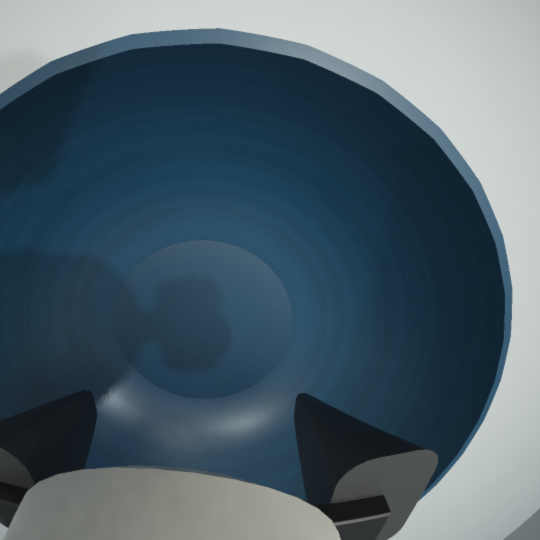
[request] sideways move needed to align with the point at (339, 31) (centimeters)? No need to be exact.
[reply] Right: 5 cm
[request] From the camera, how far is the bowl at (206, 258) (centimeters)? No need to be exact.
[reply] Around 13 cm
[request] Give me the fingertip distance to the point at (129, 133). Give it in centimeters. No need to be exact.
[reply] Around 8 cm
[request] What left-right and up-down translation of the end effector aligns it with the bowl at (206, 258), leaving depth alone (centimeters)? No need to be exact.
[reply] Right: 0 cm / up: 4 cm
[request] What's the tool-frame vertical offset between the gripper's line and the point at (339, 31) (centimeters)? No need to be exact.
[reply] Up: 13 cm
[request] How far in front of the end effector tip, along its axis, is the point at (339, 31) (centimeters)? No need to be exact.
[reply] Around 4 cm
